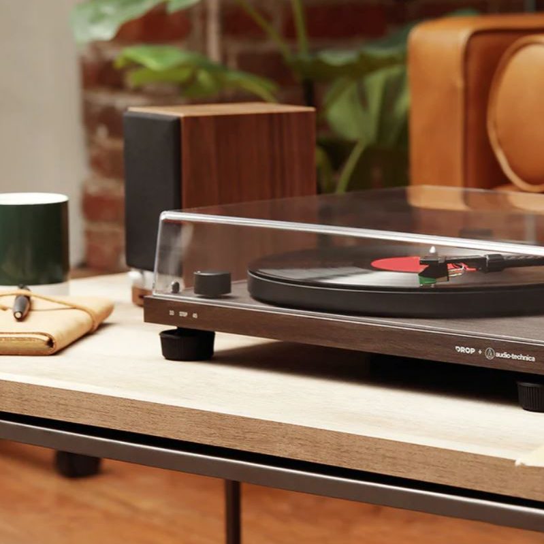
| the turntable located at (478, 278) depth (m) | 1.63 |
| true distance the wooden speaker cabinet located at (209, 163) to the turntable located at (478, 278) (m) | 0.54 |
| range to the wooden speaker cabinet located at (209, 163) (m) | 2.09 |
| nearest pick (pixel (446, 325), pixel (393, 127)) | pixel (446, 325) |
| pixel (222, 4) range from camera (m) | 3.63 |
